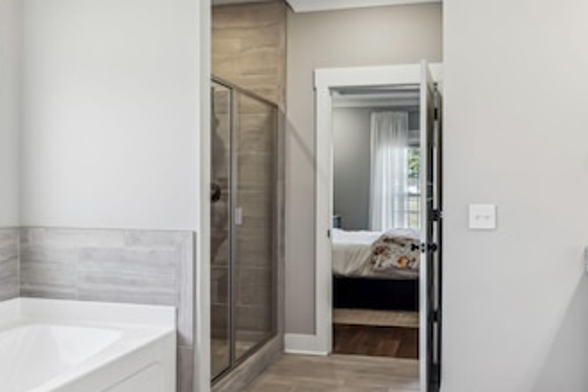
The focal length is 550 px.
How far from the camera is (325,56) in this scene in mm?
4160

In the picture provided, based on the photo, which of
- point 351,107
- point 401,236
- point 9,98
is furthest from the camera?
point 351,107

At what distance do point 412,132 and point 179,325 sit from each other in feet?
20.6

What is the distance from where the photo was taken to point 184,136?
288 cm

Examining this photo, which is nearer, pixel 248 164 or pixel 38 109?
pixel 38 109

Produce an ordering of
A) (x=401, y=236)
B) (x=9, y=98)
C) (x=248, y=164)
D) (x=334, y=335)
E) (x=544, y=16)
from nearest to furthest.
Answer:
(x=544, y=16)
(x=9, y=98)
(x=248, y=164)
(x=334, y=335)
(x=401, y=236)

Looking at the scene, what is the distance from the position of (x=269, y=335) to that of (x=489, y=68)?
2.45 meters

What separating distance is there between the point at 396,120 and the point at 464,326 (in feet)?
19.6

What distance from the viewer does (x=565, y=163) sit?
2568 millimetres

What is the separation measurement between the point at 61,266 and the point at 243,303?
1132mm

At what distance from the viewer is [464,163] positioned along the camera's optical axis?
272 cm

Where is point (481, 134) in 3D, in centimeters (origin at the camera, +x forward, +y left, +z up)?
(269, -94, 31)

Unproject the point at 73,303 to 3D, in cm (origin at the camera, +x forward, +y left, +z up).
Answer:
(306, 117, -58)

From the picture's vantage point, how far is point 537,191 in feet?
8.55

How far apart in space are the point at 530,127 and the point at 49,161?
2536mm

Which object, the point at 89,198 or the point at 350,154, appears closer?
the point at 89,198

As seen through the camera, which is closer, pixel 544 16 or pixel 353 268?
pixel 544 16

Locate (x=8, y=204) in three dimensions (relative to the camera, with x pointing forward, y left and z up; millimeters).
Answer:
(3112, 1532, -44)

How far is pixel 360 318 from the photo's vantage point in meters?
5.17

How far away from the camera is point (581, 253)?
2.55 metres

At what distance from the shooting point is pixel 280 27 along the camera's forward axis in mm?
4185

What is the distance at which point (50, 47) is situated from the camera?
3.12 meters

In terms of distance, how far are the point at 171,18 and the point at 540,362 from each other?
254cm
